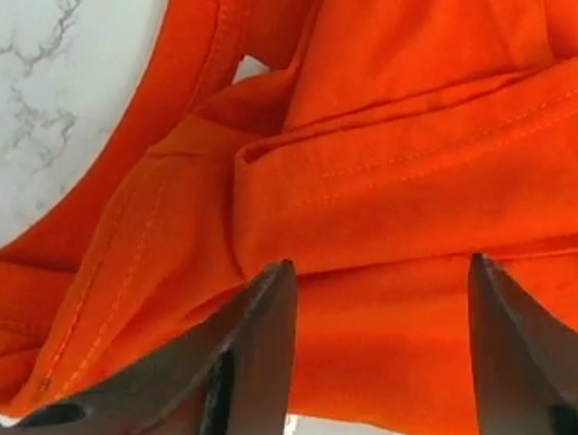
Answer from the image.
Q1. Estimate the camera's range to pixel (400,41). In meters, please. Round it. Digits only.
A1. 0.23

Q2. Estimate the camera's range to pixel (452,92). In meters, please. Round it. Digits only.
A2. 0.24

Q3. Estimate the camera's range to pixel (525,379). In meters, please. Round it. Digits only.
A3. 0.10

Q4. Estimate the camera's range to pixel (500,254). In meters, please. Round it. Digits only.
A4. 0.25

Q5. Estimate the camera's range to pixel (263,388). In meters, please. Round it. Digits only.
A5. 0.13

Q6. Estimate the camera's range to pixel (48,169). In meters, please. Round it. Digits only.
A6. 0.23

